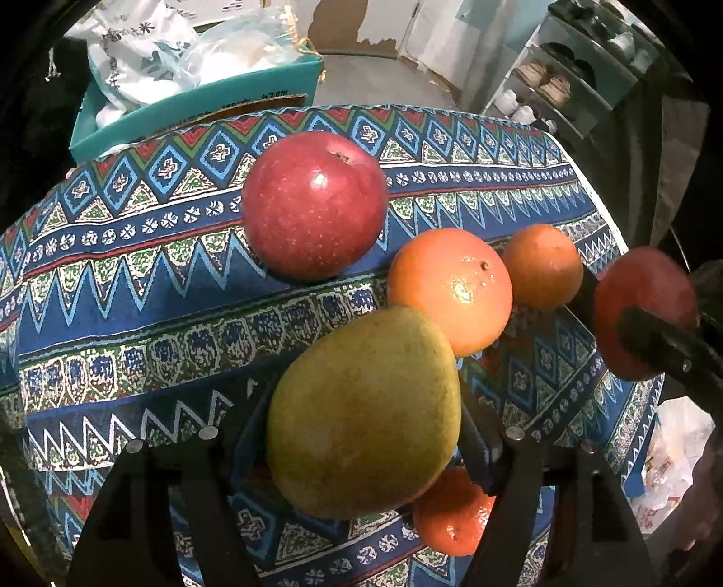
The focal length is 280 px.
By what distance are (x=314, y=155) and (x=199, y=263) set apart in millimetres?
83

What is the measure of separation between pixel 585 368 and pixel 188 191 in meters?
0.328

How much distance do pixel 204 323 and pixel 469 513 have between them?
147 millimetres

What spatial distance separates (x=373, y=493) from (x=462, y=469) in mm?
59

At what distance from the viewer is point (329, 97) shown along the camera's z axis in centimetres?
81.8

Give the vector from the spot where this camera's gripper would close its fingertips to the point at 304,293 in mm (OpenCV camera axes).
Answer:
(-29, -41, 13)

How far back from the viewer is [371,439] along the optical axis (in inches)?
2.81

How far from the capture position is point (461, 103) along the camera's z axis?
101.8cm

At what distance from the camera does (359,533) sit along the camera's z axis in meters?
0.102

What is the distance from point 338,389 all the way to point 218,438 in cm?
4.1

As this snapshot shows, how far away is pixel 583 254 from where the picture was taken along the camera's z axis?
22.7 cm

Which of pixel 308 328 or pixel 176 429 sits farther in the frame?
pixel 308 328

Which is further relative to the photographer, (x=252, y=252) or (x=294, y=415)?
(x=252, y=252)

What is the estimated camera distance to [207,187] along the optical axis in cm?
13.9

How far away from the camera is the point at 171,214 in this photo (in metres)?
0.128

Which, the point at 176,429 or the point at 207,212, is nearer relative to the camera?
the point at 176,429

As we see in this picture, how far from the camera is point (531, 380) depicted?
16.3 cm

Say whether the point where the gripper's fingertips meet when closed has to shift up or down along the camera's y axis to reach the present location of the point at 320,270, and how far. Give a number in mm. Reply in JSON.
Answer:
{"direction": "up", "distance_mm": 50}

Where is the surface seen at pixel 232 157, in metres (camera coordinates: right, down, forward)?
(-0.081, -0.094, 0.146)

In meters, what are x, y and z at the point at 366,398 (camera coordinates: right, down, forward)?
(0.002, 0.027, 0.075)

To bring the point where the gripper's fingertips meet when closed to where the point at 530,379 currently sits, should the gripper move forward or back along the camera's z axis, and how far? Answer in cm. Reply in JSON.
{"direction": "forward", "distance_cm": 3.2}

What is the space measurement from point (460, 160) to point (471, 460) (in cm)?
23.2

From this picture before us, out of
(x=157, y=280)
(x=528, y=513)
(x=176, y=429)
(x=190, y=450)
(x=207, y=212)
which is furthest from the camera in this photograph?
(x=207, y=212)

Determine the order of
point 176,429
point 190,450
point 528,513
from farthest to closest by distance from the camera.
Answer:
point 176,429 > point 190,450 > point 528,513

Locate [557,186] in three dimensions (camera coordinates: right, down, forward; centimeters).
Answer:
(24.8, -14.9, 25.9)

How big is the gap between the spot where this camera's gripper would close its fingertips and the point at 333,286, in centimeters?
5.1

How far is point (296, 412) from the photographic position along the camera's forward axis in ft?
0.251
